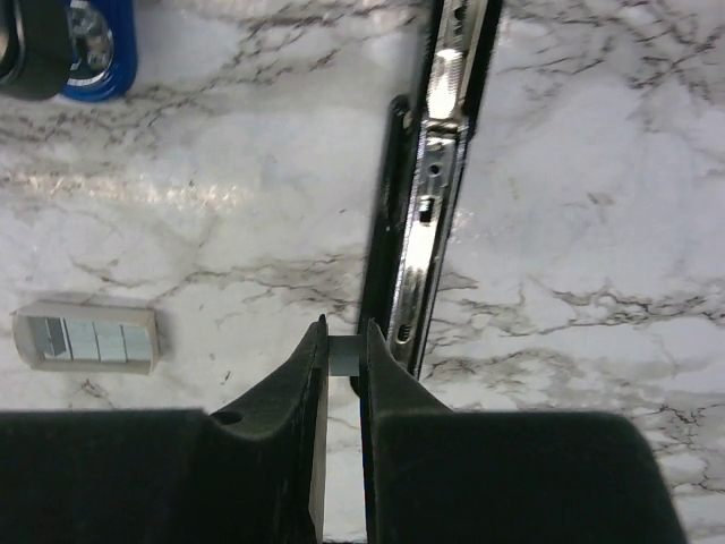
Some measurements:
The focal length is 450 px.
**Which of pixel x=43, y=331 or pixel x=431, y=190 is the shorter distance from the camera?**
pixel x=431, y=190

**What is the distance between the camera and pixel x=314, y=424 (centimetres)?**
9.3

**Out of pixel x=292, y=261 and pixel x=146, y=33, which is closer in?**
pixel x=146, y=33

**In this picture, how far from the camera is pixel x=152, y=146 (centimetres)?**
17.7

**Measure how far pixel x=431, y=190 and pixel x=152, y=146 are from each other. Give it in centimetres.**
11.2

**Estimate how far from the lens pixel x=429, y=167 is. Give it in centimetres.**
16.1

